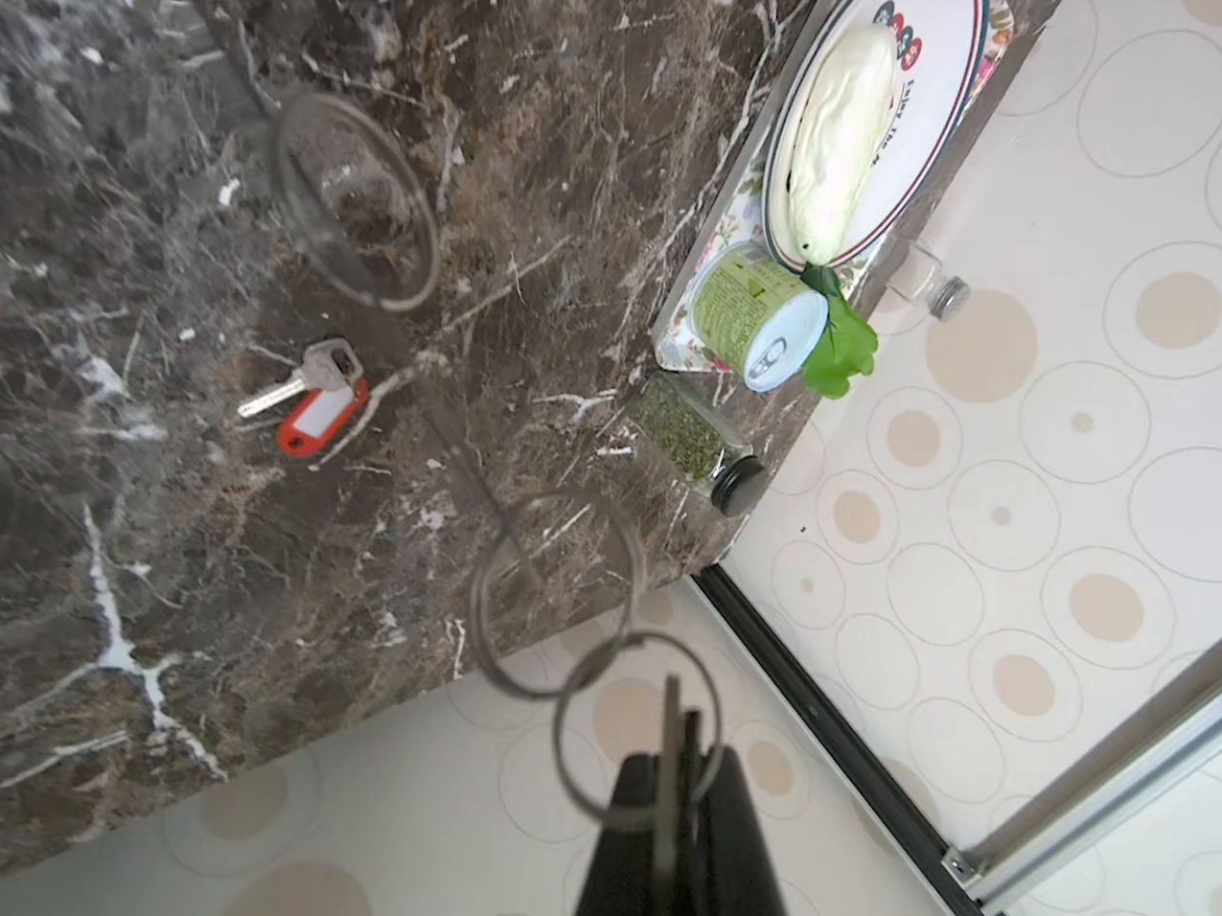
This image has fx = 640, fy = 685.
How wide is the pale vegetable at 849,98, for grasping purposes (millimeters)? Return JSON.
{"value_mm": 46}

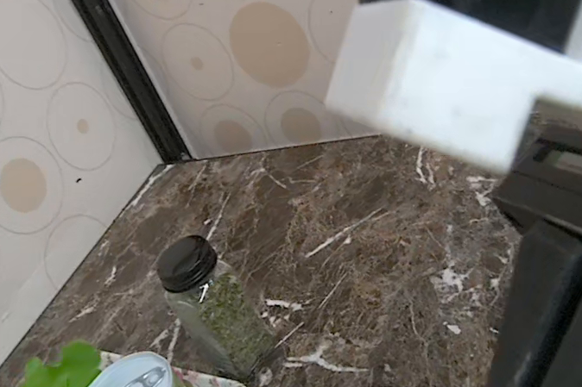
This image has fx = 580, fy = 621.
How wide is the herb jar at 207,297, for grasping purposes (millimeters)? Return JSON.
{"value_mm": 51}

